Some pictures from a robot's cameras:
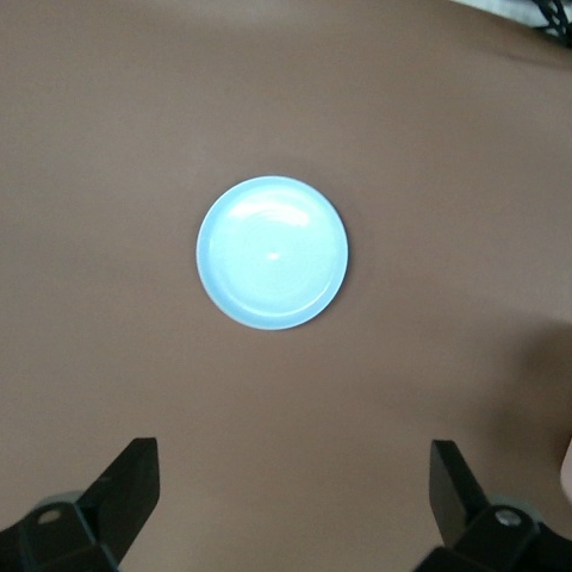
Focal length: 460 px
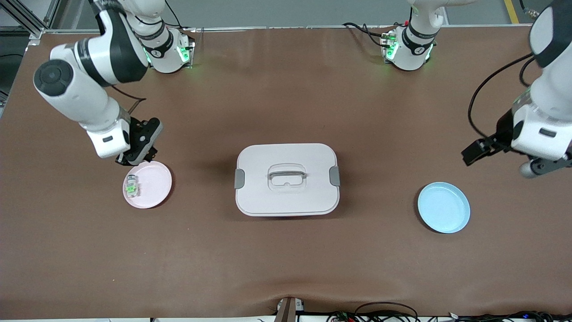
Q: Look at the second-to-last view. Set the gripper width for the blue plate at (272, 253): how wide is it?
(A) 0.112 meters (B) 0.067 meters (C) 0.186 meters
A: C
